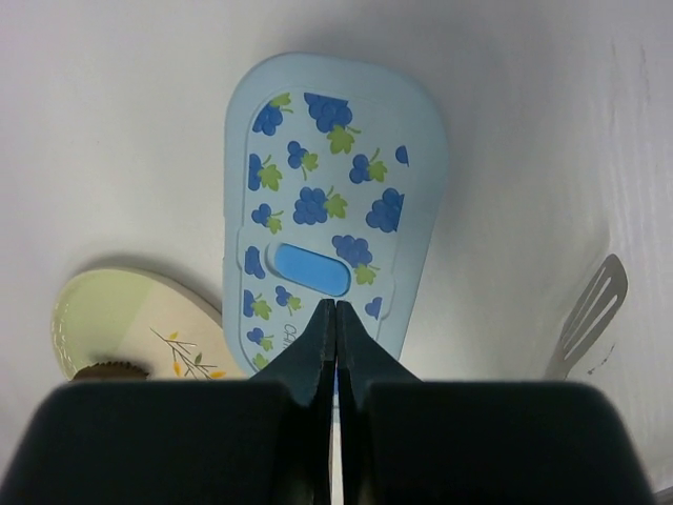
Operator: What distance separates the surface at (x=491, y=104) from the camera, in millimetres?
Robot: approx. 192 millimetres
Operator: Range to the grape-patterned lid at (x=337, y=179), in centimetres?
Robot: approx. 17.8 centimetres
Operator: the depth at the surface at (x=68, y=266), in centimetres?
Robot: approx. 33.2 centimetres
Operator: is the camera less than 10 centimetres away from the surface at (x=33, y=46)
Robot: nope
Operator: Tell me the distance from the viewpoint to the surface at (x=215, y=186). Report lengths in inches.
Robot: approx. 10.1 inches
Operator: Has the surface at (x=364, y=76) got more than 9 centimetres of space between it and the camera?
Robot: yep
